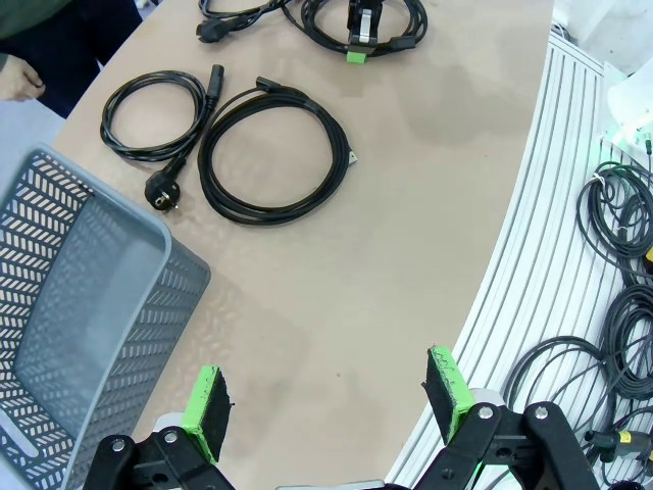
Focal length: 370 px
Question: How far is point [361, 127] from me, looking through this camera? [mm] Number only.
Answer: 407

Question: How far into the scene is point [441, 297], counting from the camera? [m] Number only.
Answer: 0.375

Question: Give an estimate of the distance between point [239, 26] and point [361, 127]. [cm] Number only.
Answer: 23.3

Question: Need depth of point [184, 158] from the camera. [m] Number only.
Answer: 0.393

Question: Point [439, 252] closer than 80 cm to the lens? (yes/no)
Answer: yes

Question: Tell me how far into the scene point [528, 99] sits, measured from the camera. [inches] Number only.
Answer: 16.6

